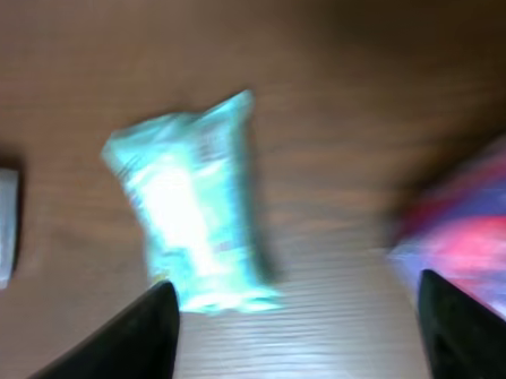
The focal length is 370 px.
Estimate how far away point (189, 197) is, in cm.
20.3
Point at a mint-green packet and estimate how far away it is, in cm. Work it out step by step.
Position in the image: (174, 157)
Opposite edges: (175, 113), (200, 312)
Apparent size = sqrt((200 - 175)^2 + (312 - 113)^2) = 201 px
Actual size ≈ 11.8 cm
Depth = focal length * actual size / apparent size = 370 * 11.8 / 201 = 21.7 cm
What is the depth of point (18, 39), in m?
0.238
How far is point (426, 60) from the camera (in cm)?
22.0
